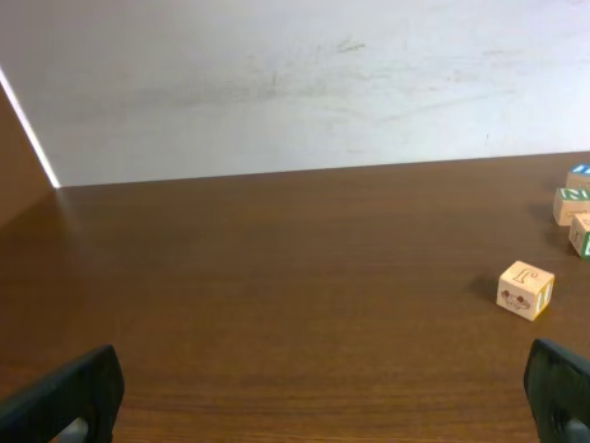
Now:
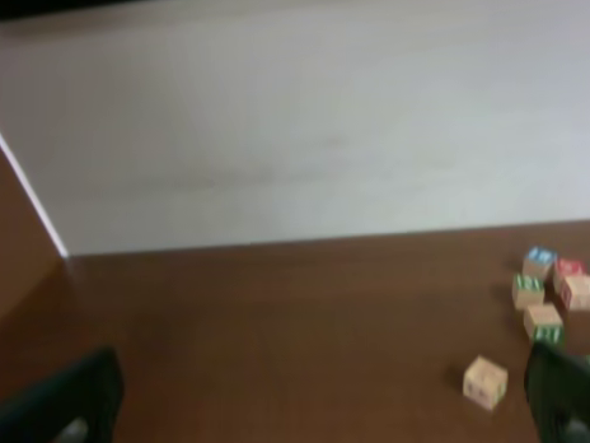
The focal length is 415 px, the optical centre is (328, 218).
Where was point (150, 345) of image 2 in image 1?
[135, 261]
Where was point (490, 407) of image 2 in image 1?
[531, 316]
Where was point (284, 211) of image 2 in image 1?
[291, 135]
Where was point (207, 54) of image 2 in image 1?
out of view
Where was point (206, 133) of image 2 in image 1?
[206, 39]
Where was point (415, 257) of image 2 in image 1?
[437, 181]
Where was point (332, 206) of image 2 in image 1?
[345, 129]
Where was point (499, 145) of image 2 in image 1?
[537, 52]
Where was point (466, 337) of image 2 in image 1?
[498, 251]
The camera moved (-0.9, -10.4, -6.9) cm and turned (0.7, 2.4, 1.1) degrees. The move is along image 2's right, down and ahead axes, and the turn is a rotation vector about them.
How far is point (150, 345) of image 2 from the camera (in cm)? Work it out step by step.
Match in image 1: (135, 261)
Lens distortion: small
Corrected for the turn = (135, 261) rotated by (-0.7, -2.4, -1.1) degrees = (114, 271)
Shift in y = 271 - 345 = -74 px
Pixels from centre = 271 - 218 = 53 px
Depth = (focal length · move down - pixels from centre · move ahead) / shift = (415 · (-10.4) - 53 · (-6.9)) / (-74) = (-4316 - (-365.7)) / (-74) = -3950.3 / (-74) = 53.4 cm
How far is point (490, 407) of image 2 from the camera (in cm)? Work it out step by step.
Match in image 1: (531, 316)
Lens distortion: small
Corrected for the turn = (531, 316) rotated by (-0.7, -2.4, -1.1) degrees = (512, 316)
Shift in y = 316 - 407 = -91 px
Pixels from centre = 316 - 218 = 98 px
Depth = (focal length · move down - pixels from centre · move ahead) / shift = (415 · (-10.4) - 98 · (-6.9)) / (-91) = (-4316 - (-676.2)) / (-91) = -3639.8 / (-91) = 40.0 cm
